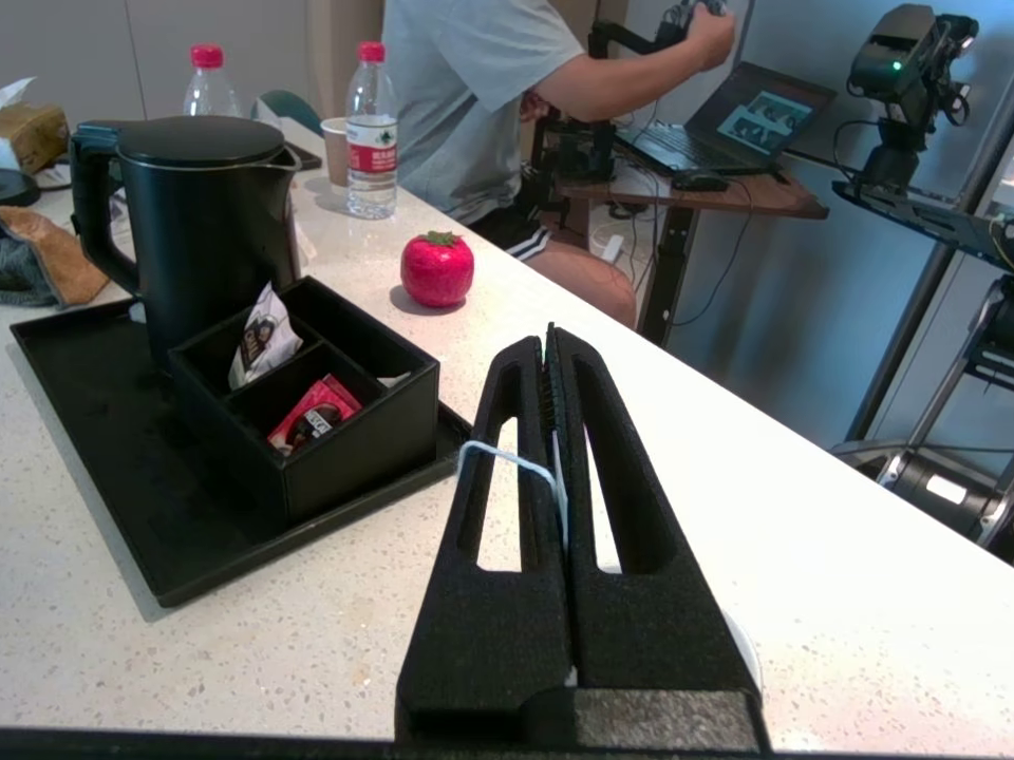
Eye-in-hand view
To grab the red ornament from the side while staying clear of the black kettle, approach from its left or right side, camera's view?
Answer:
right
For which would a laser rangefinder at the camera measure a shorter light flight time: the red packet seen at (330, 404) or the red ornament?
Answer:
the red packet
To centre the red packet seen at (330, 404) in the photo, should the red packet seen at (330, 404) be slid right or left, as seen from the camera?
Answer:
right
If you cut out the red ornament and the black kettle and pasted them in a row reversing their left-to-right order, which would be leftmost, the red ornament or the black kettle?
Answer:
the red ornament
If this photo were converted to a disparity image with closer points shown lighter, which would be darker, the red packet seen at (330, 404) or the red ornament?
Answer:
the red ornament
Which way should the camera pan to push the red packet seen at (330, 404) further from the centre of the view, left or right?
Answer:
right
